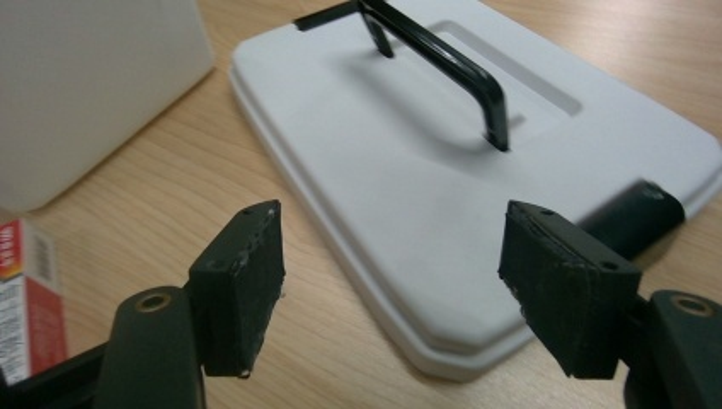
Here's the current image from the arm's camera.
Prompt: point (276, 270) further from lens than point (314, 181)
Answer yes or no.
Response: No.

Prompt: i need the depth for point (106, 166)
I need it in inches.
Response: 8.6 in.

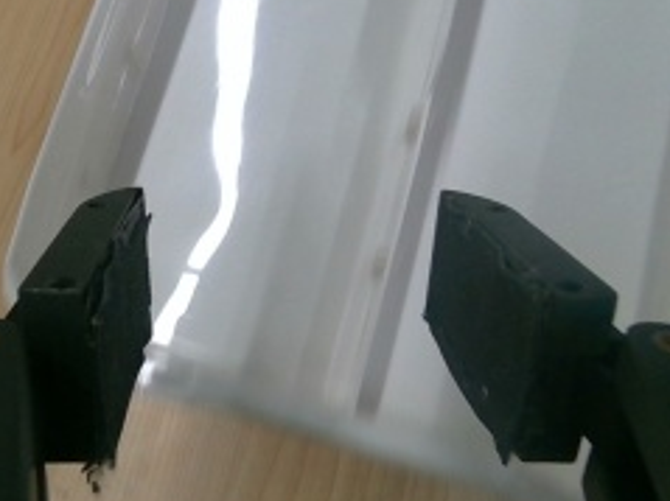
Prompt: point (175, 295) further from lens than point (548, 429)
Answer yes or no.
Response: Yes.

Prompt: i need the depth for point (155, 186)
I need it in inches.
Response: 10.7 in.

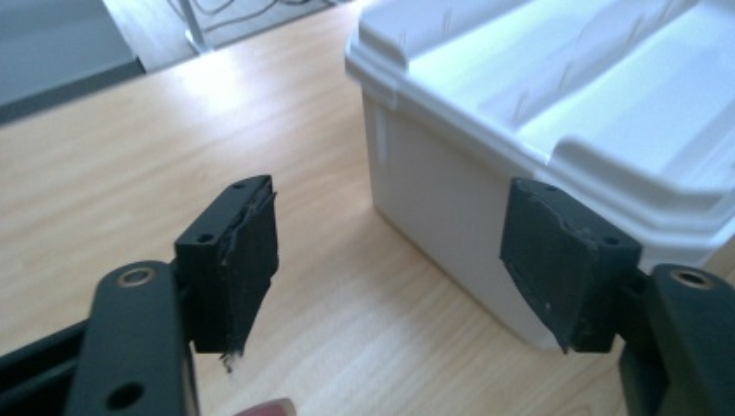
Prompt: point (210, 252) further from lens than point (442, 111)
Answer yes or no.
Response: No.

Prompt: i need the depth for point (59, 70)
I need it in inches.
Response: 58.1 in.

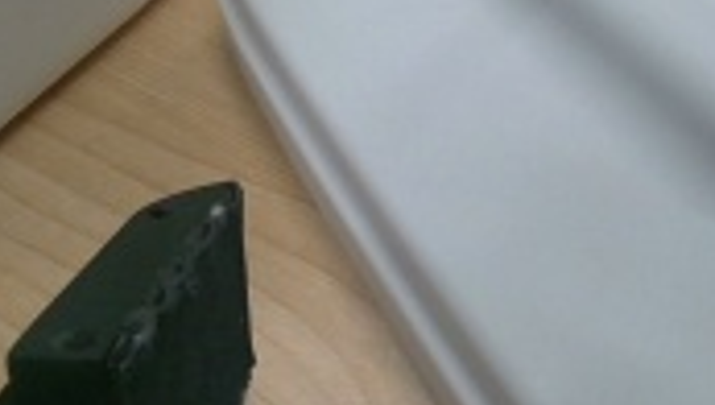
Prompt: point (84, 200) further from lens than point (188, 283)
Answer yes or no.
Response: Yes.

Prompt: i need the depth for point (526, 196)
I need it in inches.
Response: 6.4 in.

